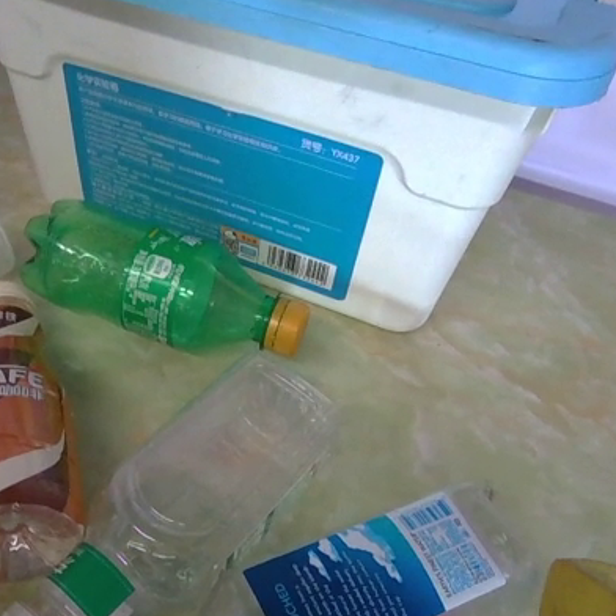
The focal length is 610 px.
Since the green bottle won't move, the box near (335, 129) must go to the left in the image to meet it.
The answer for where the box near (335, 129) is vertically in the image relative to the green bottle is up.
